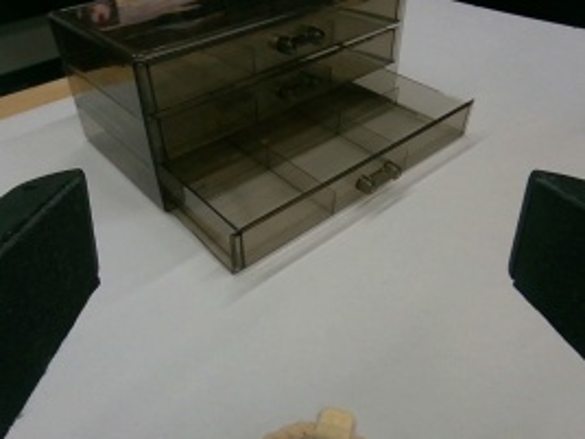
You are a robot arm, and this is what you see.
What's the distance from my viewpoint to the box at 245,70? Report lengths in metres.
0.299 m

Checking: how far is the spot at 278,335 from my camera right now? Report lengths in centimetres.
24.3 cm

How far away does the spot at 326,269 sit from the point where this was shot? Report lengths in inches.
10.9 in

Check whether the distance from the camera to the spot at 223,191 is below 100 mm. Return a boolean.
false

